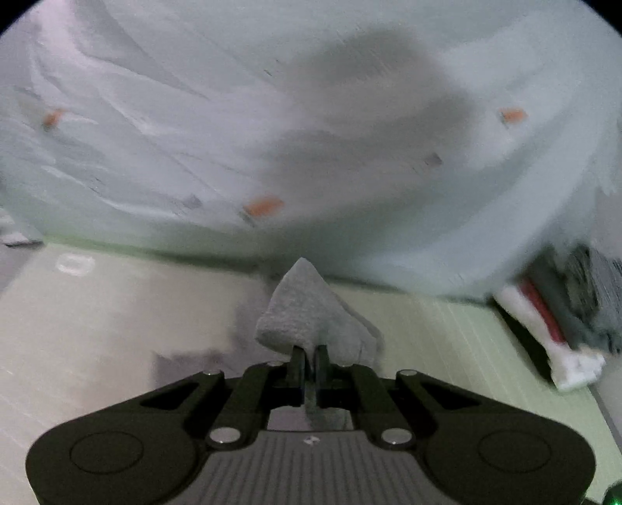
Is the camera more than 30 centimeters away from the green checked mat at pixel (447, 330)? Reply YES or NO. YES
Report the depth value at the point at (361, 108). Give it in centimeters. Around 38.9 centimeters.
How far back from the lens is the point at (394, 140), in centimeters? 41.2 centimeters, roughly.
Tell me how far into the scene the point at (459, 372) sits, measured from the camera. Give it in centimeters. 44.1 centimeters.
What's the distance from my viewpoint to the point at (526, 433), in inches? The point at (526, 433) sits about 1.9 inches away.
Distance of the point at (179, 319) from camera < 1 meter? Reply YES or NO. YES
